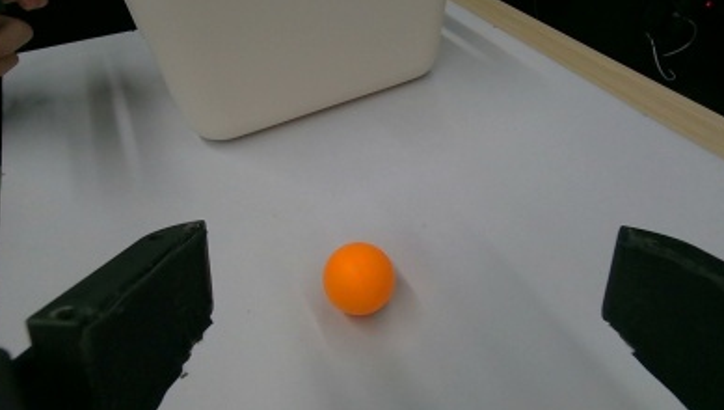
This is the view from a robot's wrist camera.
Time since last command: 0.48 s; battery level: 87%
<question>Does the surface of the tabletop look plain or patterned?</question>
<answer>Plain, with no pattern.</answer>
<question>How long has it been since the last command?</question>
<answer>It has been 0.48 seconds since the last command.</answer>
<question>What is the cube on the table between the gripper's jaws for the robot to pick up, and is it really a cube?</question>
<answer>No, it's a ball.</answer>
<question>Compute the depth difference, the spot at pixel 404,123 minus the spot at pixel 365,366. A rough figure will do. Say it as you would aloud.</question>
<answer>fourteen centimetres</answer>
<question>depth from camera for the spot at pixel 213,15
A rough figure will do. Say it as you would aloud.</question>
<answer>twenty-six centimetres</answer>
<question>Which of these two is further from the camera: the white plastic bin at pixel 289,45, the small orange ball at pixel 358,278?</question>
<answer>the white plastic bin</answer>
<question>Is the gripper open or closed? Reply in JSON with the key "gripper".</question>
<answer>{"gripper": "open"}</answer>
